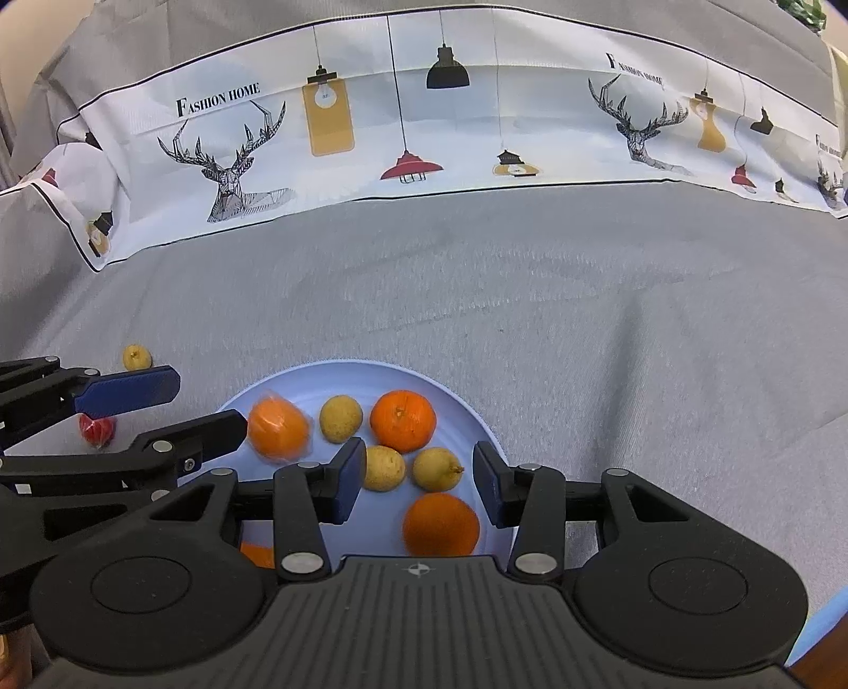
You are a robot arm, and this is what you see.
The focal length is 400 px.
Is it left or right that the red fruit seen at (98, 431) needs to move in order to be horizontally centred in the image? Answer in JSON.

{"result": "right"}

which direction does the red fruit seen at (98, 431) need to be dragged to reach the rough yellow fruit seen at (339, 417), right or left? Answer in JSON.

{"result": "right"}

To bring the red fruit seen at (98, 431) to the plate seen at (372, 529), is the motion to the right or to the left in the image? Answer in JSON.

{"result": "right"}

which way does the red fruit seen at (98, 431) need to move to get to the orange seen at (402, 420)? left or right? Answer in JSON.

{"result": "right"}

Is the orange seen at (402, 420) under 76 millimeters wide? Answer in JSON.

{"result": true}

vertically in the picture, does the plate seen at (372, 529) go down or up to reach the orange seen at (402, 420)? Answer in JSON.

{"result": "up"}

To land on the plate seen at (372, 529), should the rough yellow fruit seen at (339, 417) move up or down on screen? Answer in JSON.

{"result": "down"}

